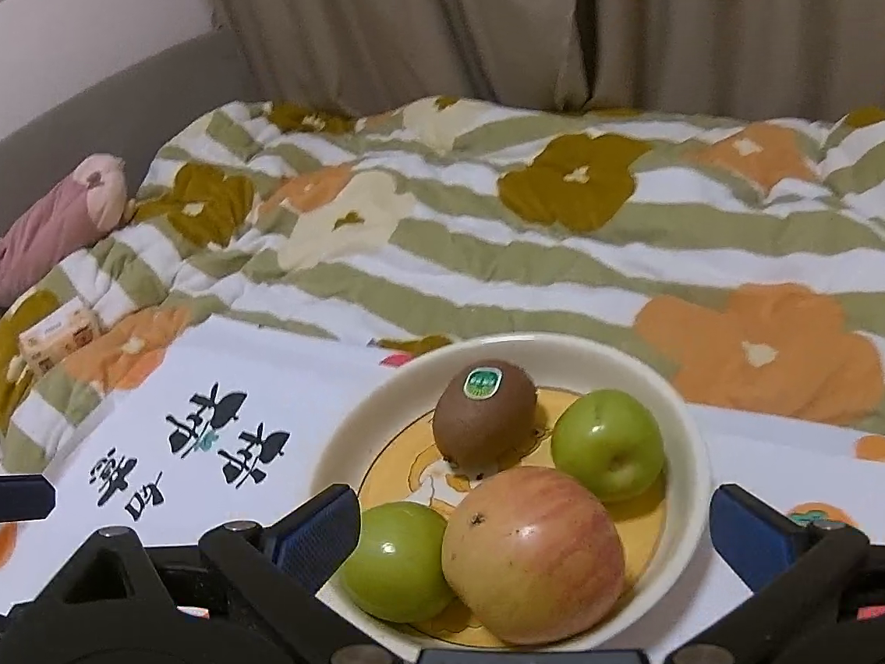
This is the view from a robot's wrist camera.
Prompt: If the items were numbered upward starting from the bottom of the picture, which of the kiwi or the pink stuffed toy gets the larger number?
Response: The pink stuffed toy

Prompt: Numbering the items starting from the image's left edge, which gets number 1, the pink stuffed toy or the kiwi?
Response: The pink stuffed toy

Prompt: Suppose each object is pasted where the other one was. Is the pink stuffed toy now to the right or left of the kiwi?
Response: Right

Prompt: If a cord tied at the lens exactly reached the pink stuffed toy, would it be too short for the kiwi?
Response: No

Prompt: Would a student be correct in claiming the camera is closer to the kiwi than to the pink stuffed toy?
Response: Yes

